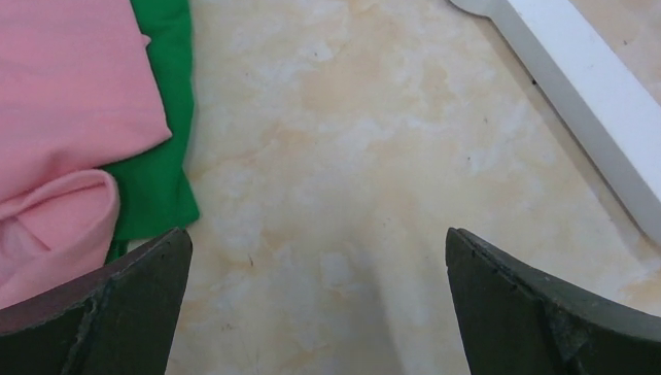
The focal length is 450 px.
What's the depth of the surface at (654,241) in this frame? 19.6 centimeters.
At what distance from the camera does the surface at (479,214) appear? 21.0 centimeters.
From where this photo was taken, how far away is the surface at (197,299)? 20.8 centimeters.
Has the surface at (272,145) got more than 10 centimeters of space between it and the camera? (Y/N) Y.
